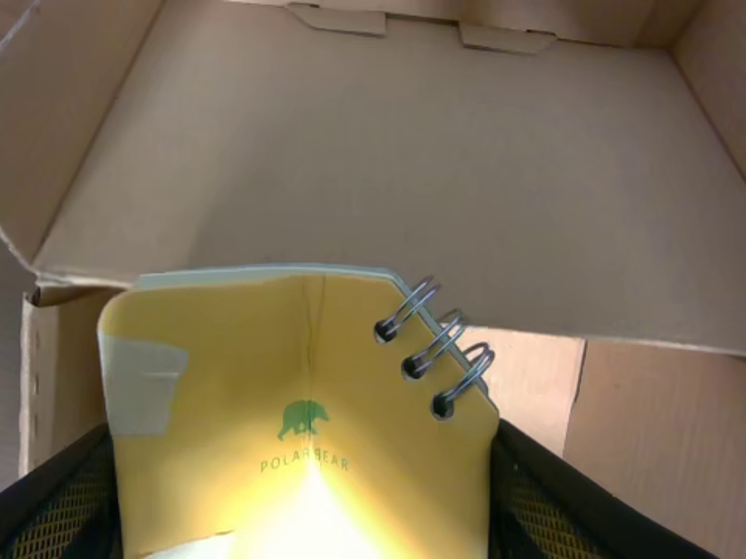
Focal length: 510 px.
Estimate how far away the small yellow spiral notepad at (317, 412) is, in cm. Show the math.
Physical size: about 7.0 cm
Endpoints: (108, 412), (496, 412)
Apparent size = 496 - 108 = 388 px
Depth = focal length * physical size / apparent size = 510 * 7.0 / 388 = 9.2 cm
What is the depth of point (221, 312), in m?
0.10
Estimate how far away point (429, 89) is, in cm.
16.7
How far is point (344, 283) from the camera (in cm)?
9.7
